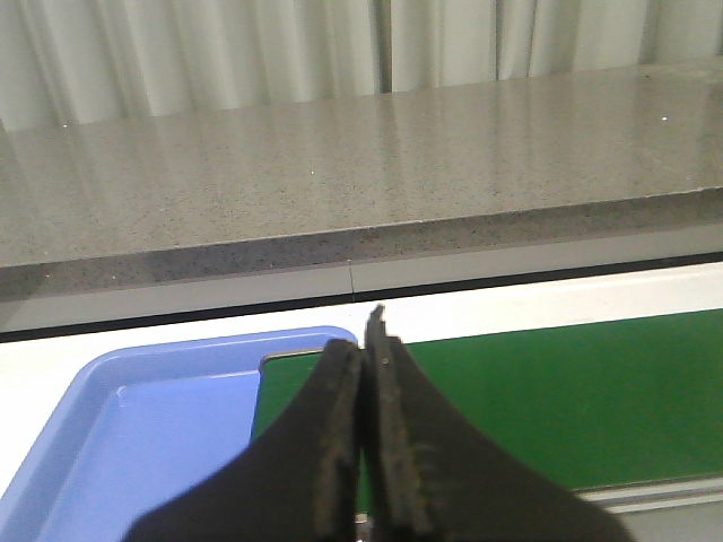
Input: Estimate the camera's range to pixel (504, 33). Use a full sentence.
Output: The estimated depth of pixel (504, 33) from the camera is 112.7 cm.
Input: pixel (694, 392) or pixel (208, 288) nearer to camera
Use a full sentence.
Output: Looking at pixel (694, 392) and pixel (208, 288), what sits nearer the lens is pixel (694, 392).
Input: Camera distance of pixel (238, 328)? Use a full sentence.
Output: From the viewpoint of this photo, pixel (238, 328) is 61.4 cm away.
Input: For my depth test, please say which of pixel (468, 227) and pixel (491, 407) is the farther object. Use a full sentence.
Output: Seen from the camera, of pixel (468, 227) and pixel (491, 407) the further one is pixel (468, 227).
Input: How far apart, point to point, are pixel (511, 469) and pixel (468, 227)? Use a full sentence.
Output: Going straight from pixel (511, 469) to pixel (468, 227) covers 54.7 cm.
